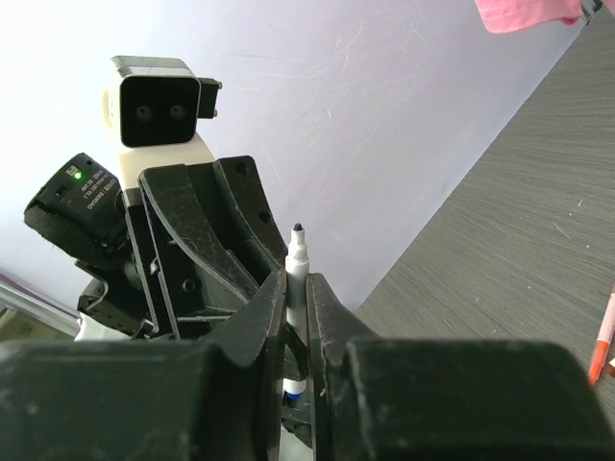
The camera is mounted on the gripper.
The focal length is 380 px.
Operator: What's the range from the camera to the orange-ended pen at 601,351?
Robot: It's about 33 centimetres away.
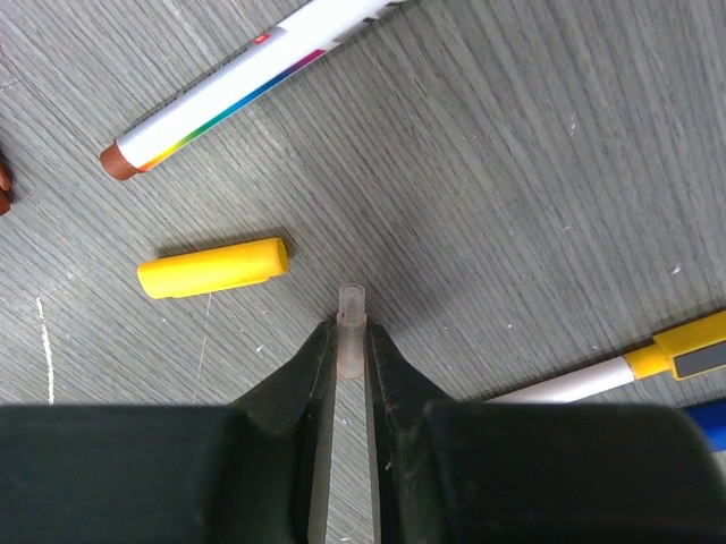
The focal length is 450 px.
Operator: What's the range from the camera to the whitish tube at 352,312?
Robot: It's about 14 centimetres away.
